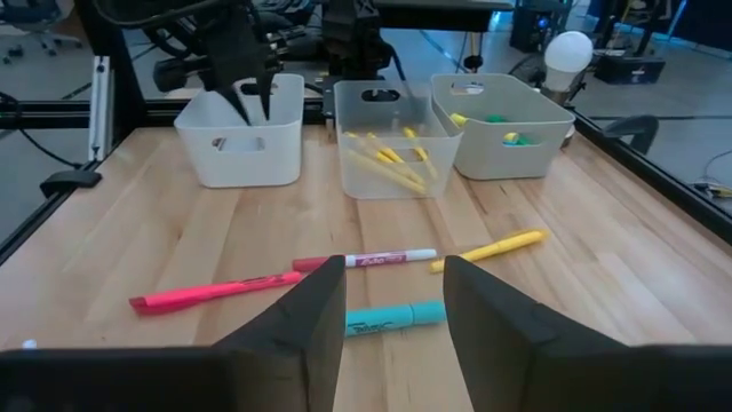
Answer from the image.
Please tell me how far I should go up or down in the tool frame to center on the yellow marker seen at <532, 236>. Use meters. Down by 0.101m.
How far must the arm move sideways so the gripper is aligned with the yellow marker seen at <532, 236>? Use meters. Right by 0.159m.
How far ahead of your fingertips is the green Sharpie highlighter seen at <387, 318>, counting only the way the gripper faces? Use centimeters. 14.1cm.
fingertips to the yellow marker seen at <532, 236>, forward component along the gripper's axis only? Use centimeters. 24.3cm.
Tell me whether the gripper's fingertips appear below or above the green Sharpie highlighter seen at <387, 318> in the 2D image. Above.
